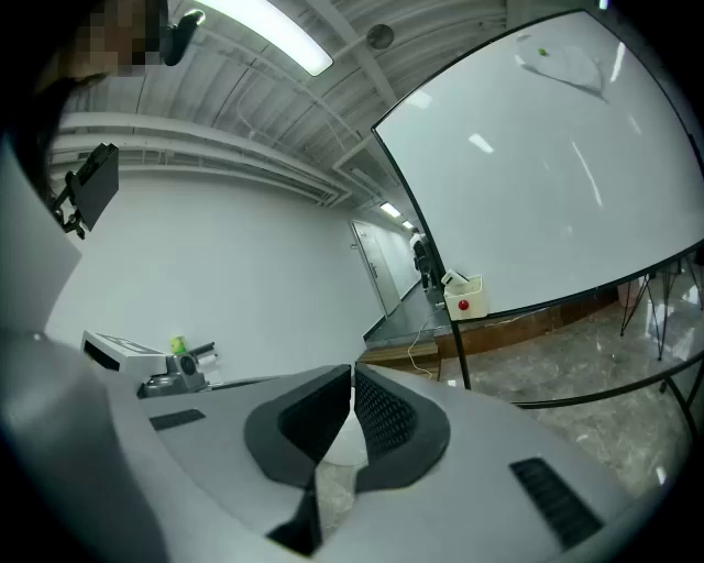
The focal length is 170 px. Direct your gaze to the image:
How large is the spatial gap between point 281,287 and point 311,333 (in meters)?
0.560

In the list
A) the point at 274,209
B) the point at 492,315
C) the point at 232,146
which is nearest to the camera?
the point at 492,315

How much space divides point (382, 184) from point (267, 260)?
2.604 meters

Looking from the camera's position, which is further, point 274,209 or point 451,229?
point 274,209

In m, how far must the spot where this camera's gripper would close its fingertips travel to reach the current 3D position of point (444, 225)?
0.584

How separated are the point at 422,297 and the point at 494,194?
11.194ft

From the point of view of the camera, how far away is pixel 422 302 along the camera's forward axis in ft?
10.110

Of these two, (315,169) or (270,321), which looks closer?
(270,321)

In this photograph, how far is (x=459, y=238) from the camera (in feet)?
1.632

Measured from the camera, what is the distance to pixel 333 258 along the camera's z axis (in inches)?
92.87

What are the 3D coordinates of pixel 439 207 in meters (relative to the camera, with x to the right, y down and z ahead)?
(0.304, -0.262, 0.516)

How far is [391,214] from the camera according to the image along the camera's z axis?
4362 mm

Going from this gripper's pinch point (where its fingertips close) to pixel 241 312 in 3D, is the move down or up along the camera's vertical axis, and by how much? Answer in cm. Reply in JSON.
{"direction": "down", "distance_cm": 18.9}

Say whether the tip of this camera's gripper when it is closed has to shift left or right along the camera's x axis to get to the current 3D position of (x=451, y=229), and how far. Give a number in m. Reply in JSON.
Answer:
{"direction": "right", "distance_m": 0.347}

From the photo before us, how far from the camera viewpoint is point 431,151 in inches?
18.34

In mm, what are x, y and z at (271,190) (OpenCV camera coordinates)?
(-1008, -1134, 1798)

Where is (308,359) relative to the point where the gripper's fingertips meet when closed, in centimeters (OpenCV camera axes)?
(-41.7, 69.3, 139.4)

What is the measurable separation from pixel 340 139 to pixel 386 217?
3.370 meters

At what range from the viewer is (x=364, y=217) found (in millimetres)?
3824

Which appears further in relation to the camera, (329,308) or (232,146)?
(329,308)

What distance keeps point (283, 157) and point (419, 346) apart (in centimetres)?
248.1

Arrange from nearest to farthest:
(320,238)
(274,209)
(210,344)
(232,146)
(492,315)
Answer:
(492,315), (210,344), (232,146), (274,209), (320,238)

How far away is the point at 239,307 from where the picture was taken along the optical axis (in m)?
1.156

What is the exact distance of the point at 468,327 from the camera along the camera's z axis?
146.2cm

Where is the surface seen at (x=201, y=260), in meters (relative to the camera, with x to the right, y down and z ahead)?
(-1.144, -0.167, 1.006)

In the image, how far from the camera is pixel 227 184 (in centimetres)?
132.3

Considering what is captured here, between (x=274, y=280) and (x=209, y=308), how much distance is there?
62.9 centimetres
